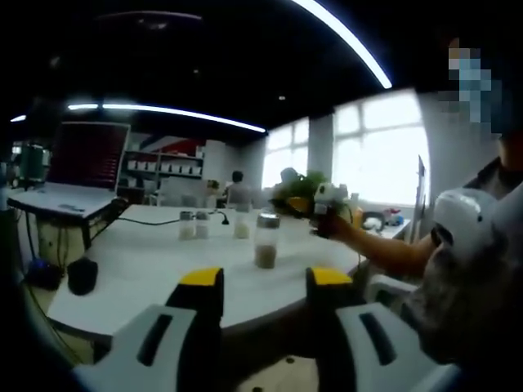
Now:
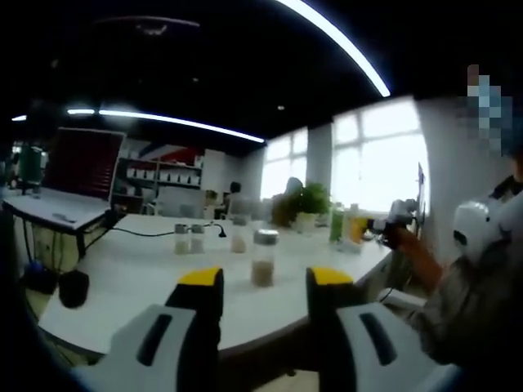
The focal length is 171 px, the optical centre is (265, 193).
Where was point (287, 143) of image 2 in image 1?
[288, 133]
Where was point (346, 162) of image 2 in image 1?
[347, 153]
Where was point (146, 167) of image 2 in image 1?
[147, 158]
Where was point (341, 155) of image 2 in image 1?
[342, 146]
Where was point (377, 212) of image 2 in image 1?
[377, 203]
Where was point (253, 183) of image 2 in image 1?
[255, 172]
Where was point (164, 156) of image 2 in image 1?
[165, 147]
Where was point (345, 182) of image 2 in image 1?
[346, 172]
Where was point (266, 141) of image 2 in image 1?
[268, 131]
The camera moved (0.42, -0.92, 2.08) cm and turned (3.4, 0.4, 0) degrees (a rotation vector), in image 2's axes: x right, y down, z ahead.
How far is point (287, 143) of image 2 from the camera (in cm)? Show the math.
In image 1: (288, 133)
Lens distortion: small
Corrected for the turn = (288, 133) rotated by (-3.4, -0.4, 0) degrees = (286, 144)
Parallax in x = 286 - 287 = -1 px, too small to triangulate
Depth: about 409.1 cm
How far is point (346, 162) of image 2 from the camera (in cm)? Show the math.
In image 1: (347, 153)
Lens distortion: too large to triangulate
Depth: about 268.9 cm
